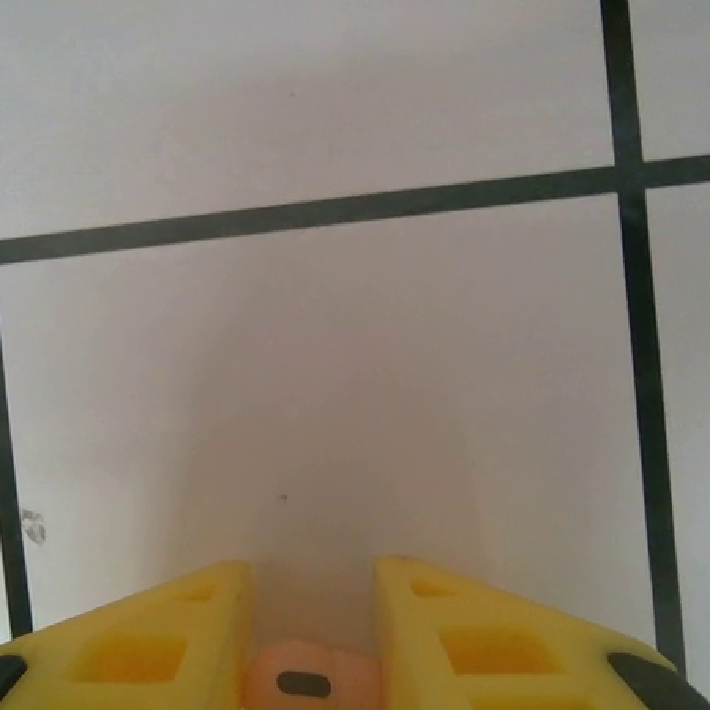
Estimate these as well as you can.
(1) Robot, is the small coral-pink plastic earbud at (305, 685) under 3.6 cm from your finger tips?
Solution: Yes.
